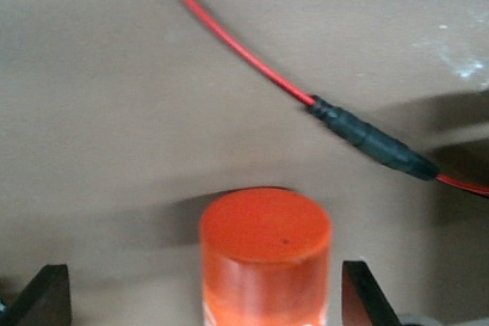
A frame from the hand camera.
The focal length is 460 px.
jaw alignment to the orange cylinder located at x=266, y=235 ... 2.0 cm to the right / 1.7 cm up
